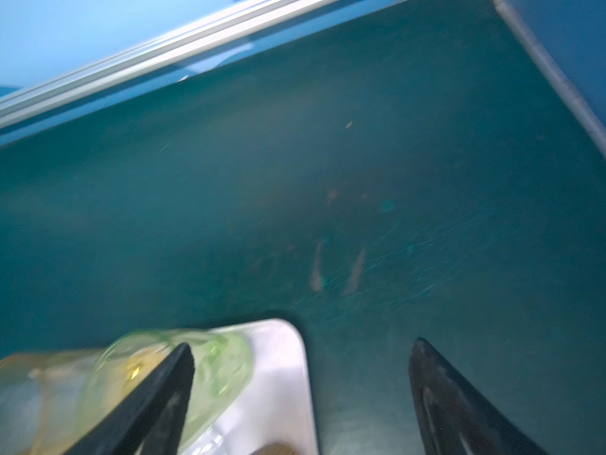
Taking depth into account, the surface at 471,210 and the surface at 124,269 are 0.46 m apart.
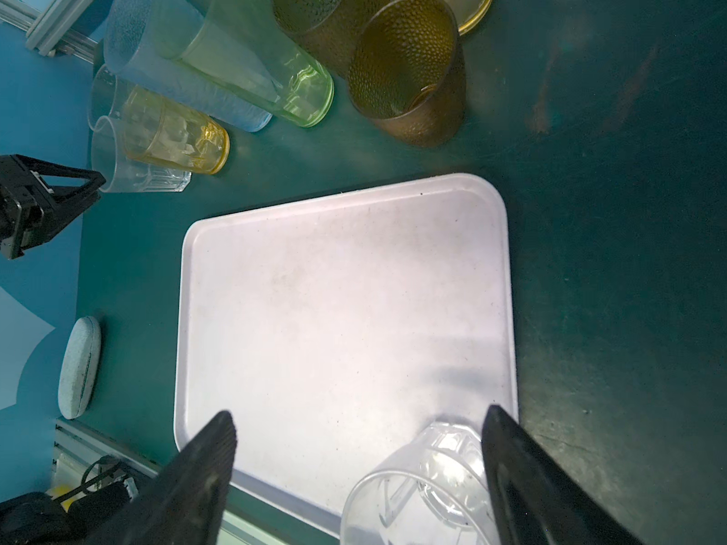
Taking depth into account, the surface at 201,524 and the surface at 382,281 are 0.20 m apart.
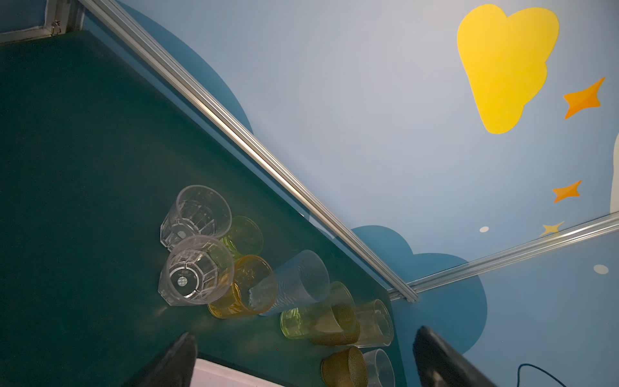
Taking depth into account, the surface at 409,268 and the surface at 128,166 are 0.88 m apart.
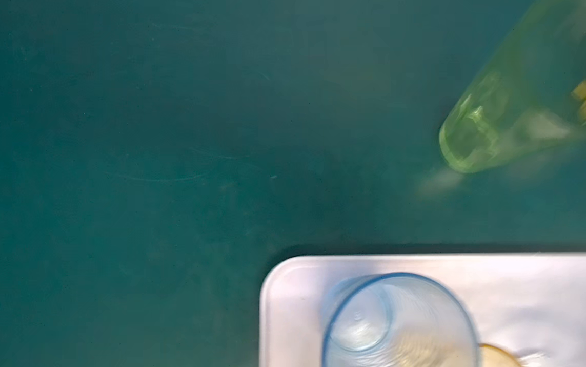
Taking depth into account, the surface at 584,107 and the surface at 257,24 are 0.28 m apart.
